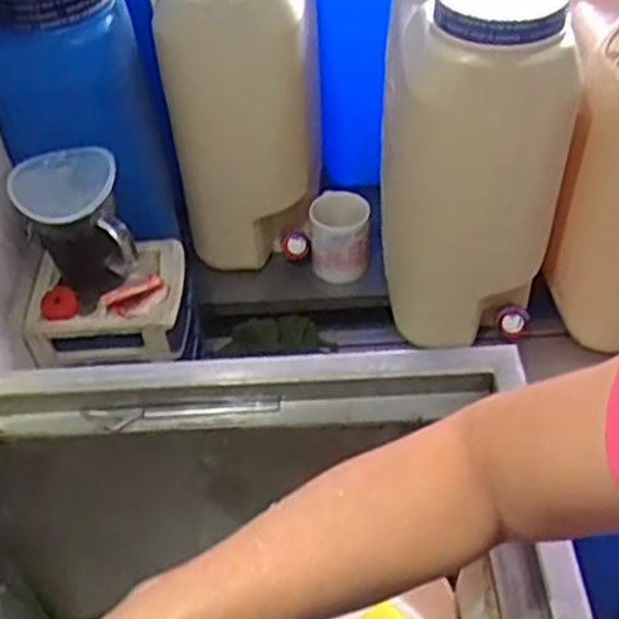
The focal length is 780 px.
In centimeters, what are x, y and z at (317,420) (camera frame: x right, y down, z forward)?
(0.6, 9.4, 66.3)

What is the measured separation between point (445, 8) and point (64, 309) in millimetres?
501

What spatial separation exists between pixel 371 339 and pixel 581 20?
45.6cm

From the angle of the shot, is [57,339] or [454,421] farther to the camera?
[57,339]

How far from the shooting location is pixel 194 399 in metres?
0.666

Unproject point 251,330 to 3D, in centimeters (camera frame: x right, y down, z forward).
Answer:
(-7.4, 2.8, 100.1)

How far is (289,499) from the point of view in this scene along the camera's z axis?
0.412m

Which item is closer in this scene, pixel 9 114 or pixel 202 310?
pixel 9 114

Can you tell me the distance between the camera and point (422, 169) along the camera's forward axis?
102.6 centimetres

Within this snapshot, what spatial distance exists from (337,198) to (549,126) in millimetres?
307

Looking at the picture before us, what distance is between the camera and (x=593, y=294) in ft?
3.245

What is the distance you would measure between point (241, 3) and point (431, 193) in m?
0.399

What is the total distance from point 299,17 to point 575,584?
2.248 ft

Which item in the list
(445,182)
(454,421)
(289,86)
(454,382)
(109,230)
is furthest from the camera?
(445,182)

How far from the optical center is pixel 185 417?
0.665 metres

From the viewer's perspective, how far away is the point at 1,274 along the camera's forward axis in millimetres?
815

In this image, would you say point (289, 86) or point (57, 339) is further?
point (289, 86)

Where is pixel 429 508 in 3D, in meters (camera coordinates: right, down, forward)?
(0.061, 0.101, 0.394)

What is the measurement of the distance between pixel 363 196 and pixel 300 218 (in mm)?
98

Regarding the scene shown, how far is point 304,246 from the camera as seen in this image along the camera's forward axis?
1.132m

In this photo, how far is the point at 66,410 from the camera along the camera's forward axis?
2.204 ft

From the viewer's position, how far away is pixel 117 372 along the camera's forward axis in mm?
665

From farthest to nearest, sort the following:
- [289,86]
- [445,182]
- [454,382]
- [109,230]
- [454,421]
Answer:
[445,182] > [289,86] > [109,230] > [454,382] > [454,421]
